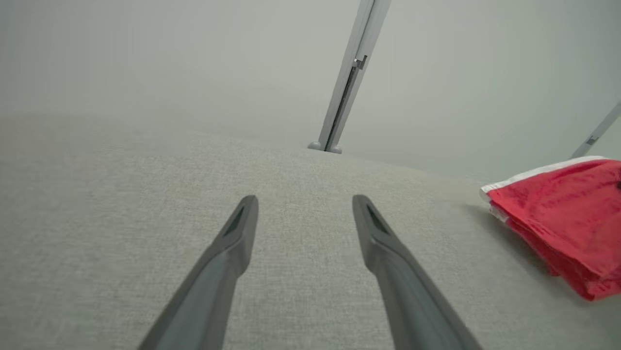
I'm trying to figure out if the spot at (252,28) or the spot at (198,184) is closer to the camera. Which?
The spot at (198,184)
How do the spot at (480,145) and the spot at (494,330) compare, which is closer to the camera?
The spot at (494,330)
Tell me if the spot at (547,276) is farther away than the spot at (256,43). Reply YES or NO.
NO
